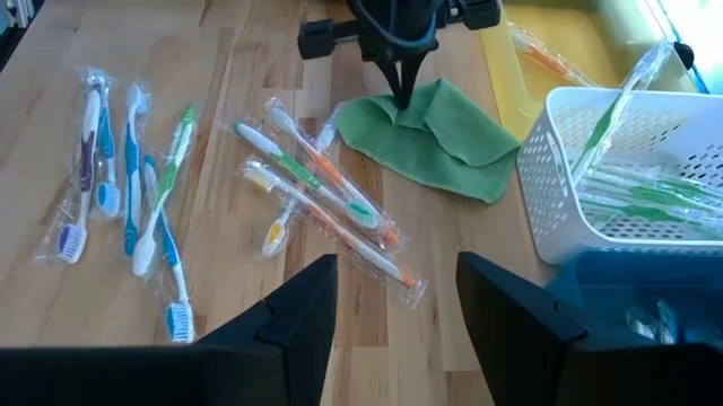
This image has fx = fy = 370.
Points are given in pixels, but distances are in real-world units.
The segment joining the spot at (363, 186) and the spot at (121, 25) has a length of 35.4 centimetres.
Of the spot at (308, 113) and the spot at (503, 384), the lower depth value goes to the spot at (503, 384).
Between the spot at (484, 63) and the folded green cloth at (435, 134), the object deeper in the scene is the spot at (484, 63).
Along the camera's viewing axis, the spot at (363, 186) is 35.8 centimetres out.
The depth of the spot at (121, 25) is 42.8 centimetres.
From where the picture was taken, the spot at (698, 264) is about 29.1 centimetres away.
